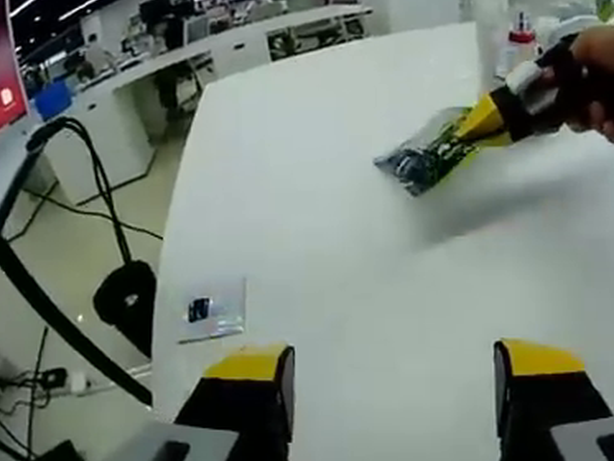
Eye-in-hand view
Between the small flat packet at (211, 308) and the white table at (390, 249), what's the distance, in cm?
16.4 cm
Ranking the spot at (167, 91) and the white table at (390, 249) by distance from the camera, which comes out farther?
the spot at (167, 91)
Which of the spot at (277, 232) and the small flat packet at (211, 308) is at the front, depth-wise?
the small flat packet at (211, 308)
